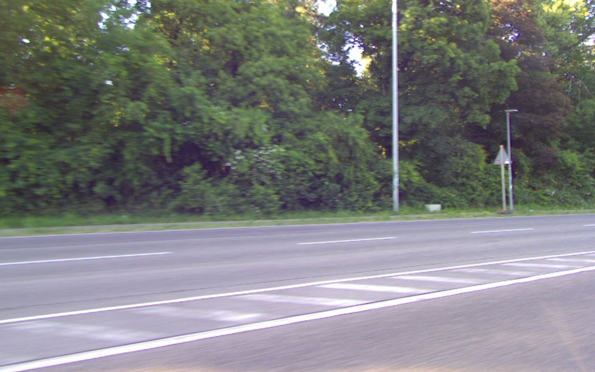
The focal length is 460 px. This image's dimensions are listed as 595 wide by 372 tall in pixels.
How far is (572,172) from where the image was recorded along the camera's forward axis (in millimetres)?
31127

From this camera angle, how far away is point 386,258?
27.7 feet

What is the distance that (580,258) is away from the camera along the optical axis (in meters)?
9.08

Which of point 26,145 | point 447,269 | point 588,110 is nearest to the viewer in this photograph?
point 447,269

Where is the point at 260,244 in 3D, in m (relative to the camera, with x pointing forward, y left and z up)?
(9.53, 0.79, -1.18)

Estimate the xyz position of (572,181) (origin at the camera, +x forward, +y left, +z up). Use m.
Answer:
(31.57, -17.69, 0.29)

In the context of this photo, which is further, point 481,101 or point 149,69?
point 481,101

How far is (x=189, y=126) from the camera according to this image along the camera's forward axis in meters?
16.9

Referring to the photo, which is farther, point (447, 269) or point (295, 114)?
point (295, 114)

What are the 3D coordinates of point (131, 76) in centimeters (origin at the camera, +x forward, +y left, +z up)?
(1704, 644, 410)

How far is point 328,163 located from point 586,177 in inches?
837

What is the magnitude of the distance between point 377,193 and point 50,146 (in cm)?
1475

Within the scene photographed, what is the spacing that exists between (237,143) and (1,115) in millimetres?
8574

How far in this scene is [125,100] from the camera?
1808 cm

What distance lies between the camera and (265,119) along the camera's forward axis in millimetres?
20582

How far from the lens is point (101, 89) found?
15513 millimetres

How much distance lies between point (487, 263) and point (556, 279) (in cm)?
121

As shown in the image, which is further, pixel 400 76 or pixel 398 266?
pixel 400 76

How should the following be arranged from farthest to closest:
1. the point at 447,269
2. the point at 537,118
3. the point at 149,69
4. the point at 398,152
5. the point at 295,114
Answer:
the point at 537,118 → the point at 398,152 → the point at 295,114 → the point at 149,69 → the point at 447,269

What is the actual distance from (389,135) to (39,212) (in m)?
17.9

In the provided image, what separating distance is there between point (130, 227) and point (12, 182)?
5668 millimetres

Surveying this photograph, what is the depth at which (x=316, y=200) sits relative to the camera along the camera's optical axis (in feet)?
69.4

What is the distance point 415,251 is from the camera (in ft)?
30.0
